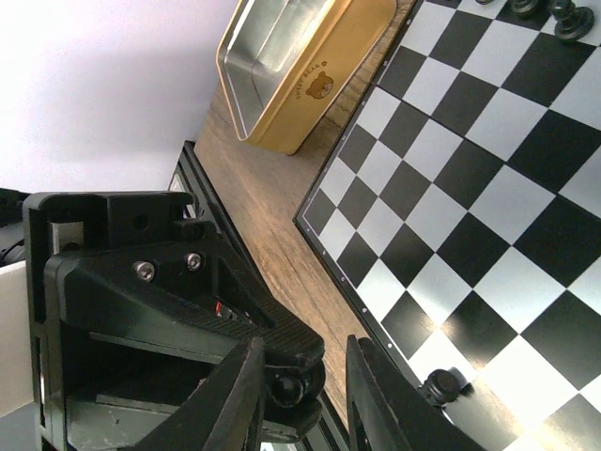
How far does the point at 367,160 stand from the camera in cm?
28.2

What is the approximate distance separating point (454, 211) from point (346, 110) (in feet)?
0.52

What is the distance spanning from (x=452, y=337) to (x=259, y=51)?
41.7 cm

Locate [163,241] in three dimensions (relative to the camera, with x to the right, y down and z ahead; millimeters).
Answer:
(-57, 7, 154)

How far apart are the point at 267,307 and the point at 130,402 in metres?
0.05

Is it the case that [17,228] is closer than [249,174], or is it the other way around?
[17,228]

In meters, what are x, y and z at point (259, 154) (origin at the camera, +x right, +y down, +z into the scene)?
(-0.048, -0.088, 0.454)

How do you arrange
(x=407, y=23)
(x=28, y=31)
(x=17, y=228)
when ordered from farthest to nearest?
(x=28, y=31)
(x=407, y=23)
(x=17, y=228)

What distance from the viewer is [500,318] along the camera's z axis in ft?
0.62

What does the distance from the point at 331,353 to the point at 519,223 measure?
18.3 cm

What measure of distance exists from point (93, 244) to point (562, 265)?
204 millimetres

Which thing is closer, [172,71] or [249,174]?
[249,174]

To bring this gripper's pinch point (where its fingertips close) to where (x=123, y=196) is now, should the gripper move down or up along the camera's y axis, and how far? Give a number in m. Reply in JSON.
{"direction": "up", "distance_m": 0.045}

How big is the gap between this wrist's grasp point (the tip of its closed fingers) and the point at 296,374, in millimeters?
6

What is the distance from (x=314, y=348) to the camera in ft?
0.34

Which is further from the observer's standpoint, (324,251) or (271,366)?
(324,251)

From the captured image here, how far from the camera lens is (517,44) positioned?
0.20m

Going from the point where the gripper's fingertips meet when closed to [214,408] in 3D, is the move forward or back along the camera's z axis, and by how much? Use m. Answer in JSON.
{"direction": "back", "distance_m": 0.036}

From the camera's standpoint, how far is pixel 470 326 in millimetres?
201

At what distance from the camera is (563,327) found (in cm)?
16.7

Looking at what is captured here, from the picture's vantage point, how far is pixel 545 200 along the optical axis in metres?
0.18

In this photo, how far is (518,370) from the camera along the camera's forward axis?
7.04 inches

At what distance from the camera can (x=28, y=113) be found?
56.4 cm

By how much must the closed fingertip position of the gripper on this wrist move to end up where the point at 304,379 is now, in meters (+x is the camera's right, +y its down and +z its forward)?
(0.000, 0.007, 0.003)

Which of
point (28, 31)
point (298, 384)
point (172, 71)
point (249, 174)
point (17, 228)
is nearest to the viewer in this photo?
point (298, 384)

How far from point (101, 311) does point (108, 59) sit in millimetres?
593

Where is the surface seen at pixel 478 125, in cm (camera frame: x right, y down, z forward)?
(10.5, -5.9, 21.3)
